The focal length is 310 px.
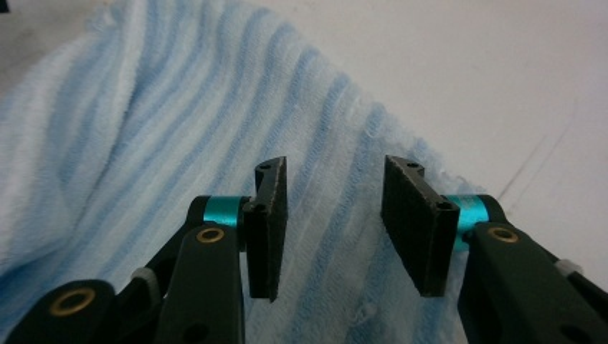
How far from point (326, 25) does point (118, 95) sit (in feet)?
0.389

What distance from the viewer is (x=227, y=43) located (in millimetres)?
169

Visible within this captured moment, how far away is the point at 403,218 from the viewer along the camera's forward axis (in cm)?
8.4

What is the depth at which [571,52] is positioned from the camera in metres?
0.145

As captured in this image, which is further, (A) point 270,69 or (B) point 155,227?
(A) point 270,69

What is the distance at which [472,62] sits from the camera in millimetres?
149

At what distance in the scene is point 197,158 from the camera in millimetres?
140

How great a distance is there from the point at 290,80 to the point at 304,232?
0.074 m

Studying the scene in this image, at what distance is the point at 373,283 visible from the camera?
0.105 metres

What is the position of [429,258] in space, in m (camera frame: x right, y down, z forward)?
(0.029, 0.020, 0.072)

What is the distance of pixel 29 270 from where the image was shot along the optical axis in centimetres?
10.5

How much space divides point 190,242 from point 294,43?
0.408 feet

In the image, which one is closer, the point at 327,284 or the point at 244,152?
the point at 327,284

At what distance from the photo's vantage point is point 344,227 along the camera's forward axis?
116mm

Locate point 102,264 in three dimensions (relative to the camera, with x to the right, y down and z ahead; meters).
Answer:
(-0.067, 0.031, 0.103)

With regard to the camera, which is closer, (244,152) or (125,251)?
(125,251)

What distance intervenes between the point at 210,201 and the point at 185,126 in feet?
0.269
